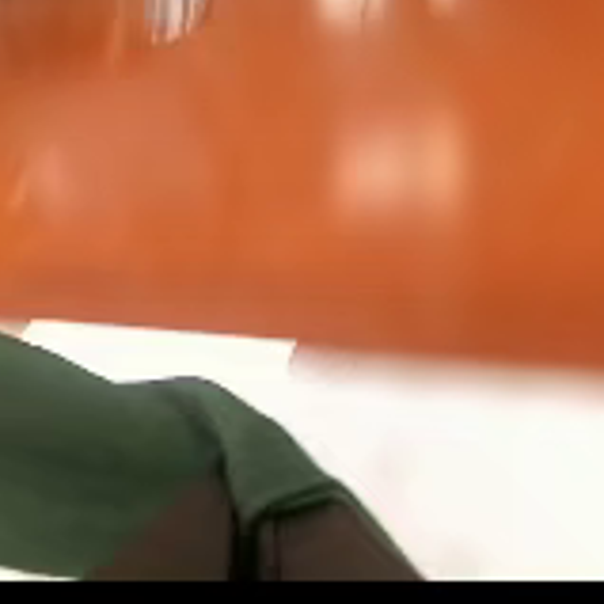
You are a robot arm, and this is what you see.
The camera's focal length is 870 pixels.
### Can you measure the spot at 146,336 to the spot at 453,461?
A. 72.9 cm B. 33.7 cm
B. 33.7 cm

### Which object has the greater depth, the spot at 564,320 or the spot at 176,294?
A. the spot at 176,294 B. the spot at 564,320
A. the spot at 176,294

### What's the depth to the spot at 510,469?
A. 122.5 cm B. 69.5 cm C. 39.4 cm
B. 69.5 cm

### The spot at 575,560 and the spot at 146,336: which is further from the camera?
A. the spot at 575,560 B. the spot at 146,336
B. the spot at 146,336

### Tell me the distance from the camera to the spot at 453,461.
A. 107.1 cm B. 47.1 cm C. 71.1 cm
C. 71.1 cm

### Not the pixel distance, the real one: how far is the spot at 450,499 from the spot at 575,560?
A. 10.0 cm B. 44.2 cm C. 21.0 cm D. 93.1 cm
A. 10.0 cm

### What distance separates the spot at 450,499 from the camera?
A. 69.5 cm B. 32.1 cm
A. 69.5 cm

